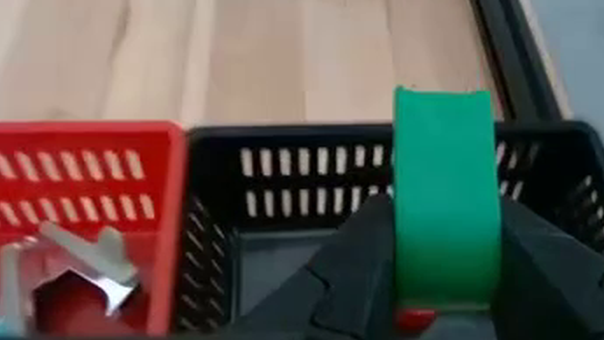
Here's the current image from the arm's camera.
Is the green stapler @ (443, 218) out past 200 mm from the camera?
No.
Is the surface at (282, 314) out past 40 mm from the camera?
Yes.
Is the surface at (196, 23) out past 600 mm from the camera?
No.
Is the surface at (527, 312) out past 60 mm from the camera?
Yes.
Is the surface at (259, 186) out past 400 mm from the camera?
No.
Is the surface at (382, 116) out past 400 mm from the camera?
No.
